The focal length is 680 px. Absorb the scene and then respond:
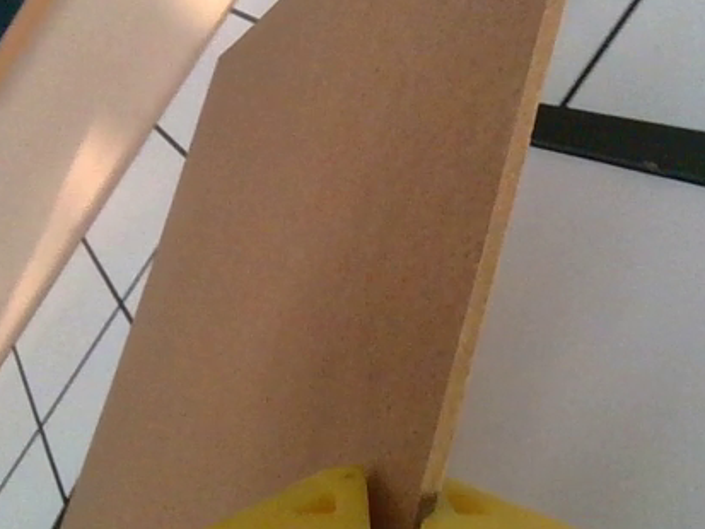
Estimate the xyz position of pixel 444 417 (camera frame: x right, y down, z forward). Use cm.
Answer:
(1.1, 1.9, 8.4)

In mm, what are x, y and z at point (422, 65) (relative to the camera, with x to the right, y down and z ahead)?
(12, -34, 116)

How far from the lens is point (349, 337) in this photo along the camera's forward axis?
0.112m

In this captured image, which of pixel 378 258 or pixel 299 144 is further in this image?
pixel 299 144

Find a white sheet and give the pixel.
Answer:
[671, 396]

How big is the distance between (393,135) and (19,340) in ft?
1.552

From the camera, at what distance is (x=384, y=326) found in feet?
0.337

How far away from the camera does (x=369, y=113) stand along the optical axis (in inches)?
5.19

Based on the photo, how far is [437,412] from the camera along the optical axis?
0.275 feet

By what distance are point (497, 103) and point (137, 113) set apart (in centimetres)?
43.9

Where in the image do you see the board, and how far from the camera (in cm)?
[349, 191], 13.0 cm

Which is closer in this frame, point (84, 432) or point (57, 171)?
point (84, 432)

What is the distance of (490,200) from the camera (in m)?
0.087

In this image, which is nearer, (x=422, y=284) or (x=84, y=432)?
(x=422, y=284)

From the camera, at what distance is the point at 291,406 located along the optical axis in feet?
0.411

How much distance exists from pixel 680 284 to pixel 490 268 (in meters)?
0.154

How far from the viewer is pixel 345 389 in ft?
0.355

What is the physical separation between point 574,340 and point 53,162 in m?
0.384

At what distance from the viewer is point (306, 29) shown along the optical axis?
0.637 feet
